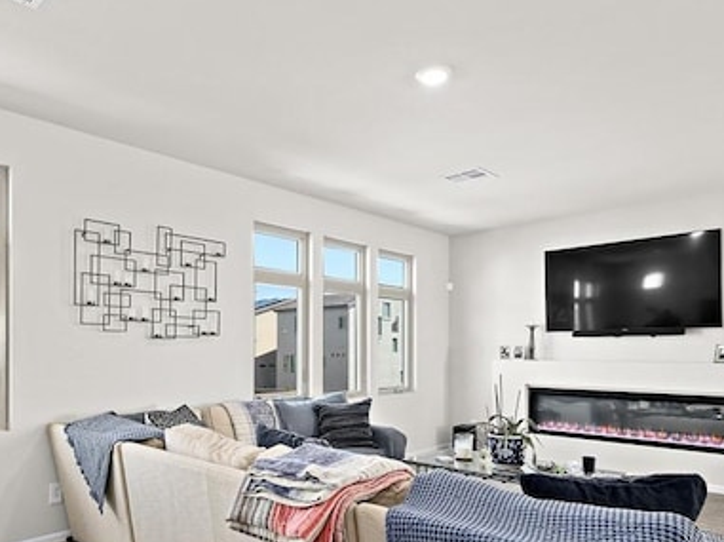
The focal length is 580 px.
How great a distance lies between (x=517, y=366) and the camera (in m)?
6.24

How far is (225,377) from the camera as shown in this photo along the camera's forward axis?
184 inches

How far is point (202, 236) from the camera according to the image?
4653 mm

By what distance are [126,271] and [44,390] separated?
0.96 metres

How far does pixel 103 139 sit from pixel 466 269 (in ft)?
14.2

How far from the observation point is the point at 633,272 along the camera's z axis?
18.4 ft

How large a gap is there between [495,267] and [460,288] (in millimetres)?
537

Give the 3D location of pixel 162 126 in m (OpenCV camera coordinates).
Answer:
(-1.27, -0.90, 3.90)

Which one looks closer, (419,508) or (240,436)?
(419,508)

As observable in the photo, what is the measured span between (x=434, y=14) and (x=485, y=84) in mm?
731

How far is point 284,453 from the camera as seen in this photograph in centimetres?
217

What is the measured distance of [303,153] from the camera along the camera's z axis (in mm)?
4372

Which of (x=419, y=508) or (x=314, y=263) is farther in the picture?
(x=314, y=263)

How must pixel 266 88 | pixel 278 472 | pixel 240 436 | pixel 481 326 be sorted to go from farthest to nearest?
pixel 481 326
pixel 240 436
pixel 266 88
pixel 278 472

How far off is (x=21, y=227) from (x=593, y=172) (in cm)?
410

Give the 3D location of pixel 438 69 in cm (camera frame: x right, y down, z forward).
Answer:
(38, -99, 308)

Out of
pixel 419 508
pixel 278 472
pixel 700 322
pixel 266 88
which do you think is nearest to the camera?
pixel 419 508

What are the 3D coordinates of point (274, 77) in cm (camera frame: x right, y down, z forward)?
(-45, -99, 321)

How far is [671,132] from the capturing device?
154 inches

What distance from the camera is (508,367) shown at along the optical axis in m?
6.31

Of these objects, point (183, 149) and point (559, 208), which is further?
point (559, 208)

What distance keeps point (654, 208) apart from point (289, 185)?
11.4 ft

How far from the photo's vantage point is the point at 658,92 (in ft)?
10.9
